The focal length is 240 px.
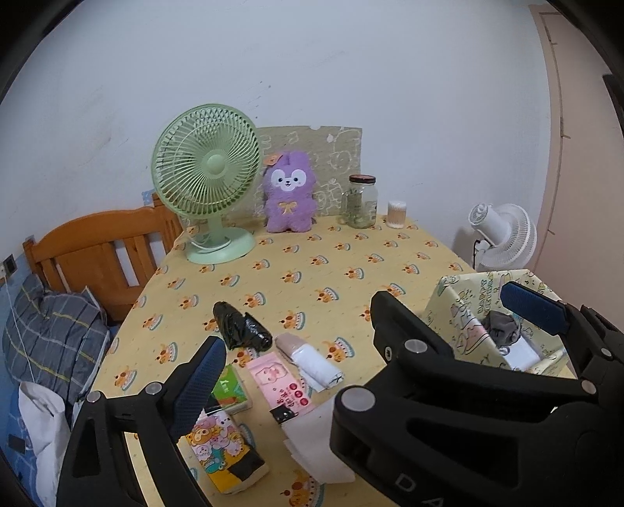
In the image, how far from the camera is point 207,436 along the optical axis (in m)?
0.165

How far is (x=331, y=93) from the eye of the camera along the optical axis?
53.9cm

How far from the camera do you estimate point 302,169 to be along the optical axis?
59.1 cm

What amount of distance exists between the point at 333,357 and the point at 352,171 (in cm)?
57.4

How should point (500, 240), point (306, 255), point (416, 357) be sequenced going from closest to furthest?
point (416, 357)
point (306, 255)
point (500, 240)

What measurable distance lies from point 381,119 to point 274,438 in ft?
2.555

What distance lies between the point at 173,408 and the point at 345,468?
6.34 inches

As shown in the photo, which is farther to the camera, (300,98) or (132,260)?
(132,260)

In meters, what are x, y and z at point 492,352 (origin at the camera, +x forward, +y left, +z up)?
(0.155, -0.152, -0.068)

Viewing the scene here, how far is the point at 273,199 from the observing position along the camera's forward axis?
0.591 meters

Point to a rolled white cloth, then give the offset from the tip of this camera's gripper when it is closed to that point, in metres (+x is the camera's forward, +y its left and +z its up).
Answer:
(316, 365), offset (0.123, -0.003, -0.069)

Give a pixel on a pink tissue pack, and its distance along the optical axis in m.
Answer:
[278,384], 0.238 m

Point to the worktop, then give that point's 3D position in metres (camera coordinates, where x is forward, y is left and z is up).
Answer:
(312, 253), at (0.517, 0.005, 0.041)

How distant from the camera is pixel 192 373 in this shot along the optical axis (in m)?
0.079

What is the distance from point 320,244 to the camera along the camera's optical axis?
0.556 meters

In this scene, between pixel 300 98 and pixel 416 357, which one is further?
pixel 300 98

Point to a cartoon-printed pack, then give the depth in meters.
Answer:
(226, 448), 0.160 meters

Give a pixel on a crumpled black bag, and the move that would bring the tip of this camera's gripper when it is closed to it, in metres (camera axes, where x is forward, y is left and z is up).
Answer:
[241, 327], offset (0.133, 0.084, -0.028)

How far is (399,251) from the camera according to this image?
1.724 feet

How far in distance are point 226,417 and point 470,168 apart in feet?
3.294

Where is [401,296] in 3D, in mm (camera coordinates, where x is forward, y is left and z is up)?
(385, -147, -41)

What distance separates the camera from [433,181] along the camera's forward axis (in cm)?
72.2
